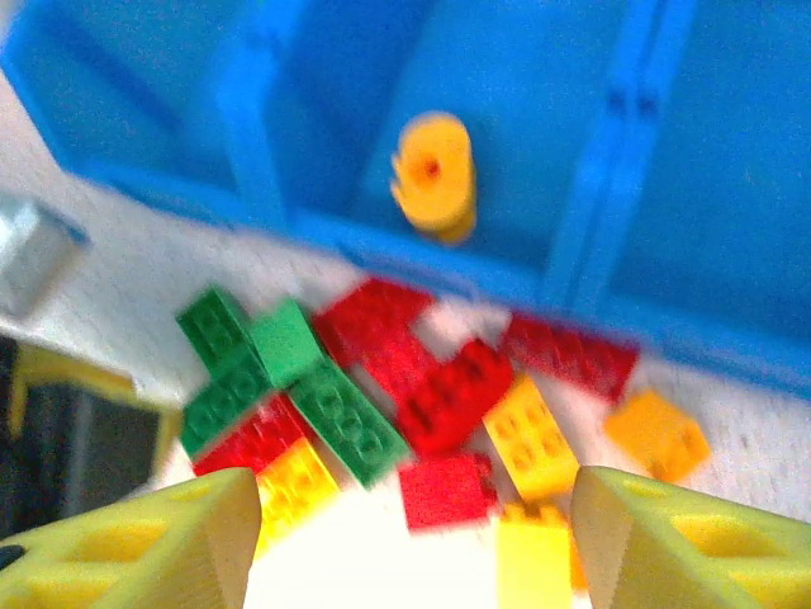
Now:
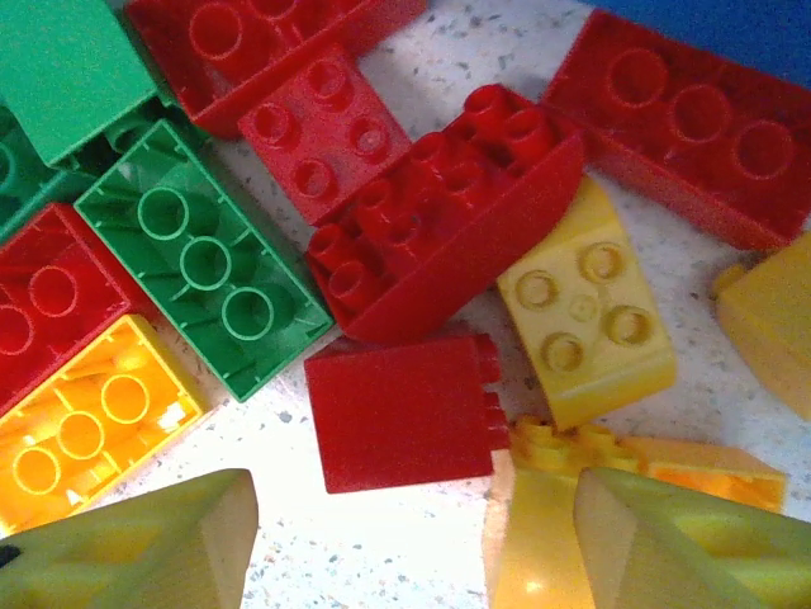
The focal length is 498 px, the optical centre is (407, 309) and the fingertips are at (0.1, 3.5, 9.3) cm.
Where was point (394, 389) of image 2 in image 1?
[438, 478]
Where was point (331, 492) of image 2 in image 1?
[411, 532]
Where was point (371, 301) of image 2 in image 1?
[424, 436]
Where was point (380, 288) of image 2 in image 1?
[428, 431]
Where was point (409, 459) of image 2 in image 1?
[448, 514]
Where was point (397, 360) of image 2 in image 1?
[440, 466]
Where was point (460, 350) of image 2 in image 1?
[469, 461]
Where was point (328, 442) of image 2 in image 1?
[408, 505]
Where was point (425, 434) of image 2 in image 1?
[455, 501]
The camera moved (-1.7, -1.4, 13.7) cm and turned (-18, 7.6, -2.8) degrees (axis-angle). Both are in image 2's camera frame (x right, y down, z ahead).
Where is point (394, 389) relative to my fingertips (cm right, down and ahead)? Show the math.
Same point in image 1: (438, 478)
Lens distortion: small
With the camera's turn undone = (438, 478) rotated by (18, -7.6, 2.8) degrees = (367, 315)
Disparity in y = 315 - 389 = -74 px
Pixels from centre = 315 - 309 = 6 px
Depth = (focal length * move down - pixels from centre * move ahead) / disparity = (498 * (-1.4) - 6 * 13.7) / (-74) = (-697.2 - 82.2) / (-74) = -779.4 / (-74) = 10.5 cm
Right of the camera = (x - centre x) * depth / focal length = (394 - 407) * 10.5 / 498 = -0.3 cm
Down from the camera = (y - centre y) * depth / focal length = (389 - 309) * 10.5 / 498 = 1.7 cm
Offset = (right, down, depth) - fingertips = (-0.3, 1.7, 10.5) - (0.1, 3.5, 9.3) = (-0.4, -1.8, 1.2) cm
Between the fingers? no
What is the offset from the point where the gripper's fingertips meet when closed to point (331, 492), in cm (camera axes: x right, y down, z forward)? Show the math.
Same point in image 1: (411, 532)
Lens distortion: small
With the camera's turn undone = (411, 532) rotated by (18, -7.6, 2.8) degrees = (340, 362)
Disparity in y = 362 - 492 = -130 px
Pixels from centre = 362 - 309 = 53 px
Depth = (focal length * move down - pixels from centre * move ahead) / disparity = (498 * (-1.4) - 53 * 13.7) / (-130) = (-697.2 - 726.1) / (-130) = -1423.3 / (-130) = 10.9 cm
Right of the camera = (x - centre x) * depth / focal length = (331 - 407) * 10.9 / 498 = -1.7 cm
Down from the camera = (y - centre y) * depth / focal length = (492 - 309) * 10.9 / 498 = 4.0 cm
Offset = (right, down, depth) - fingertips = (-1.7, 4.0, 10.9) - (0.1, 3.5, 9.3) = (-1.8, 0.5, 1.6) cm
Between the fingers? maybe
